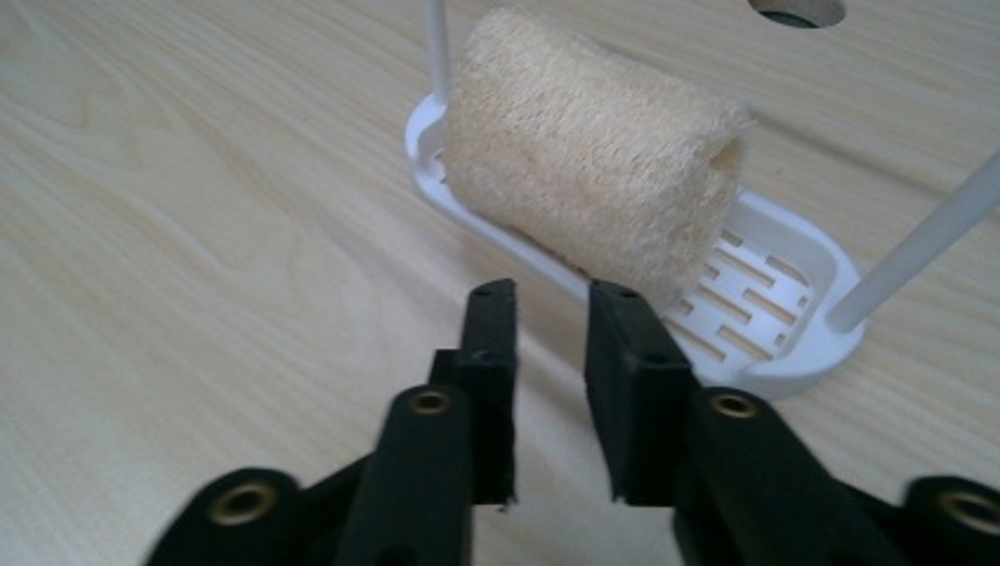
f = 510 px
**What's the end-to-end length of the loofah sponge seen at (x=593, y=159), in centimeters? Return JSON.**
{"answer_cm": 8.6}

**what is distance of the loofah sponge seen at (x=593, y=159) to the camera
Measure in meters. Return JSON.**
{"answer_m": 0.127}

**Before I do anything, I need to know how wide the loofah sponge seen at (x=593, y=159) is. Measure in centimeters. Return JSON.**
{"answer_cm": 5.4}

